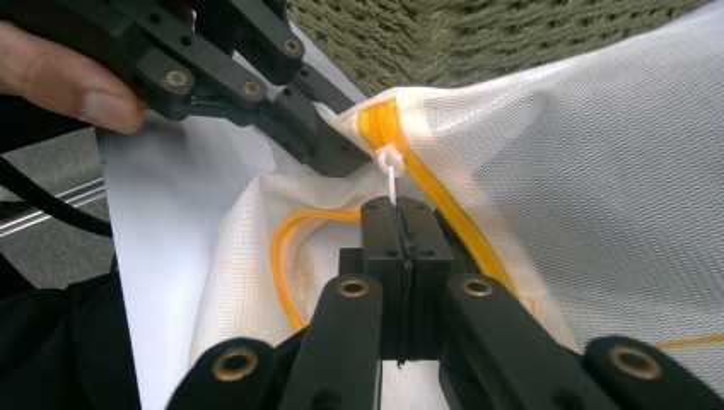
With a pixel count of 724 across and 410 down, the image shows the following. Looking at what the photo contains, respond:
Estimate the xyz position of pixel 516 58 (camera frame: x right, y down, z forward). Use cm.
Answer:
(8.1, -7.6, 19.1)

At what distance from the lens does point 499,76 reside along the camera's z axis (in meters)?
0.19

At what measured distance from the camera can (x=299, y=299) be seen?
14.1 centimetres

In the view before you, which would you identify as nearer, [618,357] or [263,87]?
[618,357]

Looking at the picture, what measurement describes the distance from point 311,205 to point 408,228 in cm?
6.9

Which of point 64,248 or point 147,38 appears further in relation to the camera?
point 64,248

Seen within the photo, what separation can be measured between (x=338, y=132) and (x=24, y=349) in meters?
0.23

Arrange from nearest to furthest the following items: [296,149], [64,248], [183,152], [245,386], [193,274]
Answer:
[245,386] < [296,149] < [193,274] < [183,152] < [64,248]

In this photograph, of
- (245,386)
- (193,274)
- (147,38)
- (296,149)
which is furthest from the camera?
(193,274)

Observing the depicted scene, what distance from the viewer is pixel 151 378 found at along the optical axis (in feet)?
0.44

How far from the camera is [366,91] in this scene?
8.52 inches

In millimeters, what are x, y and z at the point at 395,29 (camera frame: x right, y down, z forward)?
(16, -80, 167)

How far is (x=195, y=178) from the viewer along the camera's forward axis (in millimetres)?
196

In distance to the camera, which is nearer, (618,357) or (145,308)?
(618,357)

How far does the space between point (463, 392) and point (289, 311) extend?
0.261 feet

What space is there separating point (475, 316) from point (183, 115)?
4.28 inches

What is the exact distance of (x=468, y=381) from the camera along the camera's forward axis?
0.07m

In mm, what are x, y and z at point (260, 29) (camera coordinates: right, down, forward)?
(-33, -59, 122)

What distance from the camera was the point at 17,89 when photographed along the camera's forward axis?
0.11 m

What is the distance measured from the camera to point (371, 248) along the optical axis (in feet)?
0.26

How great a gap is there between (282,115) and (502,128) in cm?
7.3

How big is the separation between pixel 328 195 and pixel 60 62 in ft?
0.31

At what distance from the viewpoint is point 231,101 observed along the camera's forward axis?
4.74 inches
